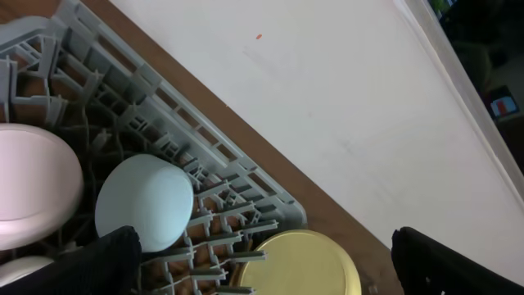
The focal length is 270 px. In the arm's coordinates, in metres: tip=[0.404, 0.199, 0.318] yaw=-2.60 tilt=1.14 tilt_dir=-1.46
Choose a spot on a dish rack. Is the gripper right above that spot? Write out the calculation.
Dish rack: pixel (84, 90)
Spot straight below the gripper: (78, 275)
Gap right in the image ≈ -0.063 m (as if seen from straight overhead; perspective puts the point's pixel right of the landing spot)
Gap up in the image ≈ 0.214 m
Image right, in the arm's axes = (cos(yaw), sin(yaw)) = (cos(-2.60), sin(-2.60)) = (-0.857, -0.516)
Image up, in the arm's axes = (-sin(yaw), cos(yaw)) = (0.516, -0.857)
Move = gap right × image right + gap up × image up = -0.063 × (-0.857, -0.516) + 0.214 × (0.516, -0.857) = (0.164, -0.151) m
New position = tip + move = (0.404, 0.199) + (0.164, -0.151) = (0.568, 0.048) m
Length of the move = √(0.164² + (-0.151)²) = 0.223 m
Lined up (within 0.02 m)? 0.223 ≥ 0.02, so no
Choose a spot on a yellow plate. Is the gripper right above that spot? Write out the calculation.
Yellow plate: pixel (308, 266)
Spot straight below the gripper: (78, 275)
Gap right in the image ≈ 0.261 m
Gap up in the image ≈ 0.021 m
Image right, in the arm's axes = (cos(yaw), sin(yaw)) = (cos(-2.60), sin(-2.60)) = (-0.857, -0.516)
Image up, in the arm's axes = (-sin(yaw), cos(yaw)) = (0.516, -0.857)
Move = gap right × image right + gap up × image up = 0.261 × (-0.857, -0.516) + 0.021 × (0.516, -0.857) = (-0.213, -0.153) m
New position = tip + move = (0.404, 0.199) + (-0.213, -0.153) = (0.191, 0.046) m
Length of the move = √((-0.213)² + (-0.153)²) = 0.262 m
Lined up (within 0.02 m)? 0.262 ≥ 0.02, so no
